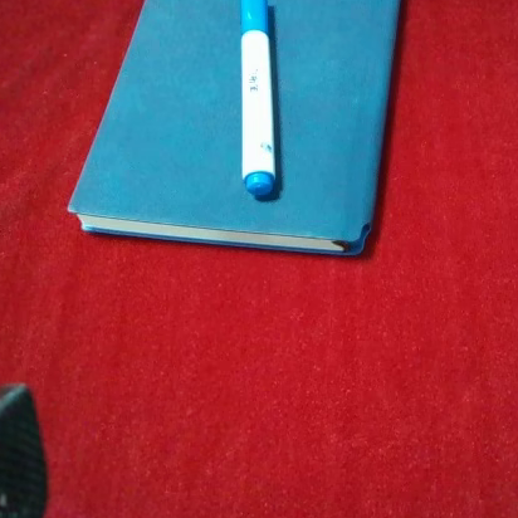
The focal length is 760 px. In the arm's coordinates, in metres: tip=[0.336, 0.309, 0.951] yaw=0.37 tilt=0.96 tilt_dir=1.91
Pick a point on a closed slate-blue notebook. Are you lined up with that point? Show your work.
Closed slate-blue notebook: at (182, 141)
Where the gripper would land, going straight down: below the image
Offset right in the image ≈ -0.071 m
Offset up in the image ≈ 0.221 m
Image right, in the arm's axes = (cos(yaw), sin(yaw)) = (cos(0.37), sin(0.37)) = (0.932, 0.362)
Image up, in the arm's axes = (-sin(yaw), cos(yaw)) = (-0.362, 0.932)
Move = offset right × image right + offset up × image up = -0.071 × (0.932, 0.362) + 0.221 × (-0.362, 0.932) = (-0.146, 0.180) m
New position = tip + move = (0.336, 0.309) + (-0.146, 0.180) = (0.190, 0.489) m
Length of the move = √((-0.146)² + 0.180²) = 0.232 m
Lined up (within 0.02 m)? 0.232 ≥ 0.02, so no
